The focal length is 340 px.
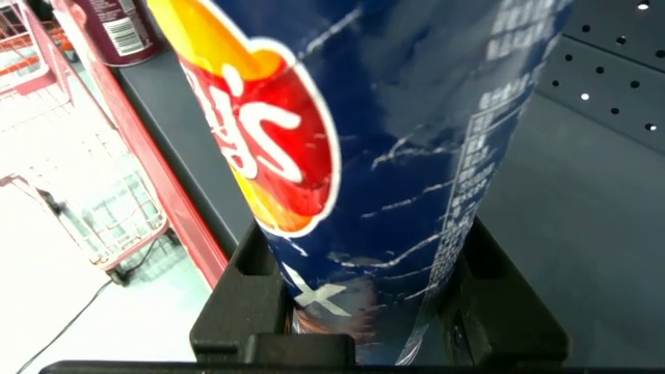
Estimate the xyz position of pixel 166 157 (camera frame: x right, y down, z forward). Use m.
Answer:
(-0.135, -0.026, 0.278)

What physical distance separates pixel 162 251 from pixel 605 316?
48.10 inches

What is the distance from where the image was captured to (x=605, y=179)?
0.244m

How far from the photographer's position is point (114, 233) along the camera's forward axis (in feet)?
3.818

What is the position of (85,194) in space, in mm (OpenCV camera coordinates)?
(-932, 21, 1291)

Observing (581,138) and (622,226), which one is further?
(581,138)

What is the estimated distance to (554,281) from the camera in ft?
0.647

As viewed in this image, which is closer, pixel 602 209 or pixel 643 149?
pixel 602 209

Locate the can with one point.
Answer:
[394,155]

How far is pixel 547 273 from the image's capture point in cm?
20.0

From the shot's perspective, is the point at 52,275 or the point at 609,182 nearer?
the point at 609,182

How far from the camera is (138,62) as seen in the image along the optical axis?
370 millimetres

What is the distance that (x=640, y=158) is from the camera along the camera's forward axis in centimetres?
25.5

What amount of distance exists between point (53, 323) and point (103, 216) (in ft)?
1.160

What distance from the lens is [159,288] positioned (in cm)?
108.5

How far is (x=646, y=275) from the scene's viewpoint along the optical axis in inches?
7.80

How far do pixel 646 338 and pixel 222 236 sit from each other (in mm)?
242

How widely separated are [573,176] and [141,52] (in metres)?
0.420
